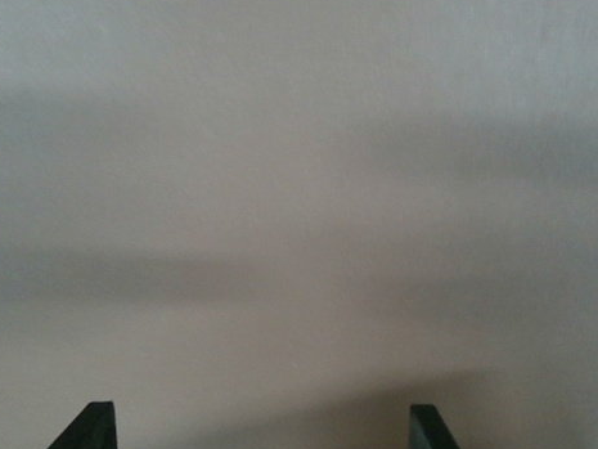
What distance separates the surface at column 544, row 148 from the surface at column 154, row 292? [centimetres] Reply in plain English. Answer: Just about 24.9 centimeters.
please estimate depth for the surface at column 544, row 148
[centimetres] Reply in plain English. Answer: 29.2 centimeters or so.
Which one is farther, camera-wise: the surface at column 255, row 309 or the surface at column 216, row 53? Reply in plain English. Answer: The surface at column 255, row 309 is deeper.
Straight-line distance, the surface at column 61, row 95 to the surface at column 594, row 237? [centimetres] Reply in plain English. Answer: Around 32.6 centimeters, point to point.
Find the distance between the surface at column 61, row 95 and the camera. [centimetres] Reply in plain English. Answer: Approximately 27.4 centimeters.
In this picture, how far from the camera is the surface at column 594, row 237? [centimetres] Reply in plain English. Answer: Close to 30.9 centimeters.
